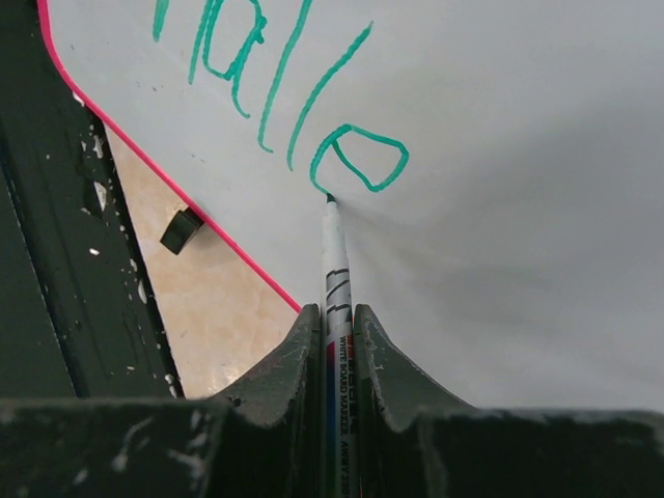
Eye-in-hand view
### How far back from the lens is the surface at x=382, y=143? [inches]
It's about 6.0 in away.

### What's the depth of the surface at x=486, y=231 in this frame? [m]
It's 0.150 m away.

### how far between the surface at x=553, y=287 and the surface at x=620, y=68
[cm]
Just about 7.4 cm.

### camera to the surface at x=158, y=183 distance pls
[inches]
11.1 in from the camera.

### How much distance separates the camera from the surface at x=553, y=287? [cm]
That's 14.9 cm.

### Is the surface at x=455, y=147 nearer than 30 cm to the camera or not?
yes

